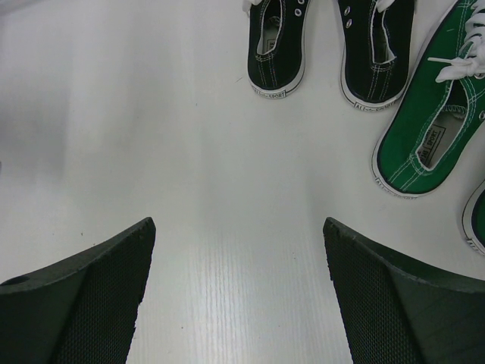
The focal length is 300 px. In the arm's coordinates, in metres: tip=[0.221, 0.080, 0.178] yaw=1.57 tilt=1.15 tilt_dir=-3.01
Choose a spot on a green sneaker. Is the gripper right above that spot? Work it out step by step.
Green sneaker: pixel (474, 214)
Spot straight below the gripper: (284, 244)
Offset right in the picture ~ 0.163 m
Offset up in the picture ~ 0.018 m
Picture right, in the arm's axes = (cos(yaw), sin(yaw)) = (cos(1.57), sin(1.57)) = (0.001, 1.000)
Picture up, in the arm's axes = (-sin(yaw), cos(yaw)) = (-1.000, 0.001)
Move = offset right * picture right + offset up * picture up = 0.163 * (0.001, 1.000) + 0.018 * (-1.000, 0.001) = (-0.018, 0.163) m
New position = tip + move = (0.221, 0.080) + (-0.018, 0.163) = (0.203, 0.243) m
Length of the move = sqrt((-0.018)**2 + 0.163**2) = 0.164 m
Lined up (within 0.02 m)? 0.164 >= 0.02, so no
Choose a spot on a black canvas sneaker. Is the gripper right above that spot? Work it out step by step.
Black canvas sneaker: pixel (276, 20)
Spot straight below the gripper: (284, 244)
Offset right in the picture ~ 0.010 m (measured in the arm's xy plane; from this camera angle, the point appears left of the landing spot)
Offset up in the picture ~ 0.229 m
Picture right, in the arm's axes = (cos(yaw), sin(yaw)) = (cos(1.57), sin(1.57)) = (0.001, 1.000)
Picture up, in the arm's axes = (-sin(yaw), cos(yaw)) = (-1.000, 0.001)
Move = offset right * picture right + offset up * picture up = 0.010 * (0.001, 1.000) + 0.229 * (-1.000, 0.001) = (-0.229, 0.010) m
New position = tip + move = (0.221, 0.080) + (-0.229, 0.010) = (-0.008, 0.090) m
Length of the move = sqrt((-0.229)**2 + 0.010**2) = 0.229 m
Lined up (within 0.02 m)? 0.229 >= 0.02, so no
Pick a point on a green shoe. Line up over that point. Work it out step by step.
Green shoe: pixel (440, 114)
Spot straight below the gripper: (284, 244)
Offset right in the picture ~ 0.151 m
Offset up in the picture ~ 0.109 m
Picture right, in the arm's axes = (cos(yaw), sin(yaw)) = (cos(1.57), sin(1.57)) = (0.001, 1.000)
Picture up, in the arm's axes = (-sin(yaw), cos(yaw)) = (-1.000, 0.001)
Move = offset right * picture right + offset up * picture up = 0.151 * (0.001, 1.000) + 0.109 * (-1.000, 0.001) = (-0.109, 0.151) m
New position = tip + move = (0.221, 0.080) + (-0.109, 0.151) = (0.112, 0.231) m
Length of the move = sqrt((-0.109)**2 + 0.151**2) = 0.186 m
Lined up to begin with (within 0.02 m)? 0.186 >= 0.02, so no
